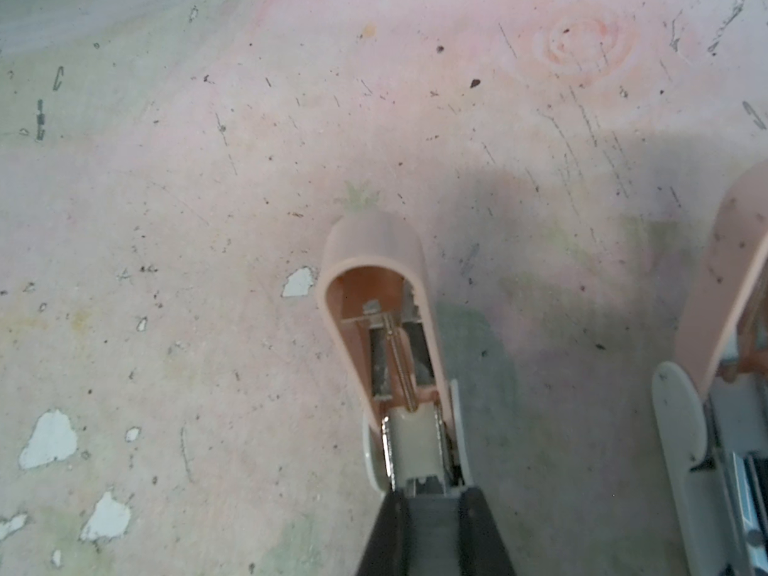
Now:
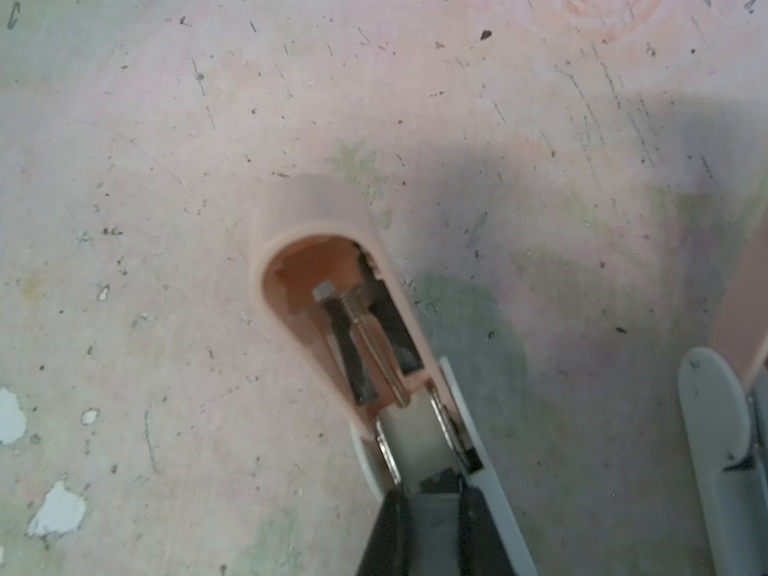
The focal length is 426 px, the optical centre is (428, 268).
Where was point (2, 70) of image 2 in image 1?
[49, 127]
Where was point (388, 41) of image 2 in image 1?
[388, 91]
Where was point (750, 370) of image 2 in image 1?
[704, 382]
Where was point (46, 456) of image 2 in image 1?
[95, 470]
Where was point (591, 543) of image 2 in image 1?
[576, 539]
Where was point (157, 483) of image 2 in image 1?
[192, 492]
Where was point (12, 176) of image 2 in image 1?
[60, 221]
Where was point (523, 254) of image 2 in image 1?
[511, 280]
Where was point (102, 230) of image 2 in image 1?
[140, 268]
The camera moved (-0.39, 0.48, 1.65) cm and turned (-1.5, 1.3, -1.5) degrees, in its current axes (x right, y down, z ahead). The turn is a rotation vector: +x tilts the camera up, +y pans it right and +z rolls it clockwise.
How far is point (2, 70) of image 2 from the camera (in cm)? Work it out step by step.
Same point in image 1: (49, 127)
Lens distortion: small, but non-square pixels can throw off triangulation
Estimated depth ≈ 16.4 cm
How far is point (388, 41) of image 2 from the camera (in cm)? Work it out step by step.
Same point in image 1: (388, 91)
Lens distortion: small, but non-square pixels can throw off triangulation
Estimated depth ≈ 15.4 cm
